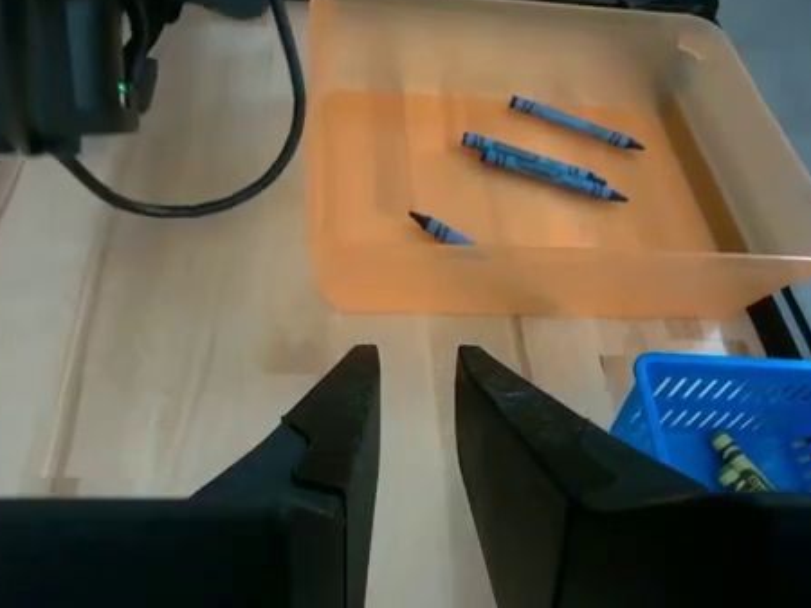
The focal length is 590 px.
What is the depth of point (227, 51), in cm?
39.5
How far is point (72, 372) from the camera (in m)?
0.263
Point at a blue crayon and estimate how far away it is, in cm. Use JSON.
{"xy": [527, 105], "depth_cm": 38.7}
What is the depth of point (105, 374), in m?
0.264
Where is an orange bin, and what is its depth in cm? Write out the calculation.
Pixel: (723, 231)
Edge pixels: (306, 147), (798, 158)
Apparent size = sqrt((798 - 306)^2 + (158 - 147)^2) = 492 px
Physical size ≈ 26.6 cm
Depth = focal length * physical size / apparent size = 590 * 26.6 / 492 = 31.9 cm
